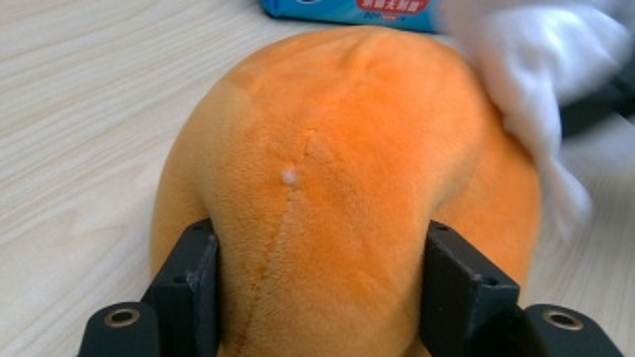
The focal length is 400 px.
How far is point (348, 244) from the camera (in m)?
0.08
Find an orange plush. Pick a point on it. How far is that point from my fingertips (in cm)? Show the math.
Where the fingertips would meet: pixel (313, 246), depth ≈ 11.4 cm
Orange plush: pixel (343, 143), depth ≈ 8.2 cm
Forward = object depth - fingertip depth = 8.2 - 11.4 = -3.2 cm
Right of the fingertips ≈ 0.3 cm
Down from the fingertips ≈ -2.3 cm
Distance = √(forward² + right² + down²) = √((-3.2)² + 0.3² + (-2.3)²) = 4.0 cm
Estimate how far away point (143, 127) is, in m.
0.21
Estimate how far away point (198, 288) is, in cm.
7.1
